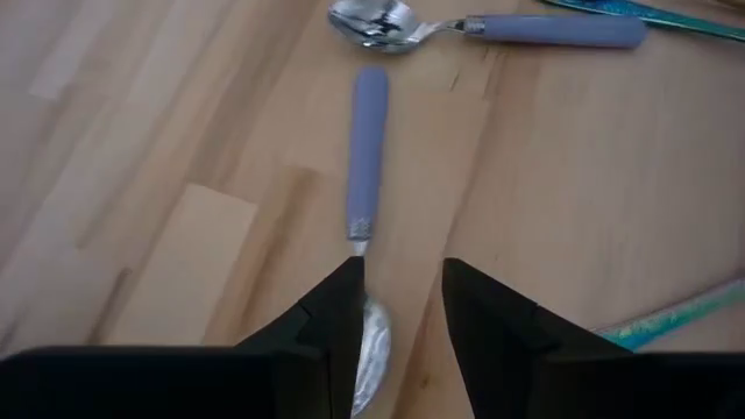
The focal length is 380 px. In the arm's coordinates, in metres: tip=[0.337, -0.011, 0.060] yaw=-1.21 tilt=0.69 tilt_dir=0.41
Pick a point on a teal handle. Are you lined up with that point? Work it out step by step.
Teal handle: pixel (660, 18)
Spot straight below the gripper: (403, 303)
Offset right in the image: about 0.143 m
Offset up in the image: about 0.148 m
Image right, in the arm's axes = (cos(yaw), sin(yaw)) = (cos(-1.21), sin(-1.21)) = (0.353, -0.936)
Image up, in the arm's axes = (-sin(yaw), cos(yaw)) = (0.936, 0.353)
Move = offset right * image right + offset up * image up = 0.143 * (0.353, -0.936) + 0.148 * (0.936, 0.353) = (0.189, -0.082) m
Target = tip + move = (0.337, -0.011) + (0.189, -0.082) = (0.526, -0.093) m
Distance to move = sqrt(0.189^2 + (-0.082)^2) = 0.206 m
Lined up (within 0.02 m)? 0.206 >= 0.02, so no
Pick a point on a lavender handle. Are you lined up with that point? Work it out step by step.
Lavender handle: pixel (370, 89)
Spot straight below the gripper: (403, 303)
Offset right in the image: about -0.015 m
Offset up in the image: about 0.109 m
Image right, in the arm's axes = (cos(yaw), sin(yaw)) = (cos(-1.21), sin(-1.21)) = (0.353, -0.936)
Image up, in the arm's axes = (-sin(yaw), cos(yaw)) = (0.936, 0.353)
Move = offset right * image right + offset up * image up = -0.015 * (0.353, -0.936) + 0.109 * (0.936, 0.353) = (0.097, 0.053) m
Target = tip + move = (0.337, -0.011) + (0.097, 0.053) = (0.434, 0.042) m
Distance to move = sqrt(0.097^2 + 0.053^2) = 0.111 m
Lined up (within 0.02 m)? 0.111 >= 0.02, so no
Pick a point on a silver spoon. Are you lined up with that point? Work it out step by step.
Silver spoon: pixel (378, 23)
Spot straight below the gripper: (403, 303)
Offset right in the image: about -0.010 m
Offset up in the image: about 0.138 m
Image right, in the arm's axes = (cos(yaw), sin(yaw)) = (cos(-1.21), sin(-1.21)) = (0.353, -0.936)
Image up, in the arm's axes = (-sin(yaw), cos(yaw)) = (0.936, 0.353)
Move = offset right * image right + offset up * image up = -0.010 * (0.353, -0.936) + 0.138 * (0.936, 0.353) = (0.126, 0.058) m
Target = tip + move = (0.337, -0.011) + (0.126, 0.058) = (0.463, 0.047) m
Distance to move = sqrt(0.126^2 + 0.058^2) = 0.139 m
Lined up (within 0.02 m)? 0.139 >= 0.02, so no
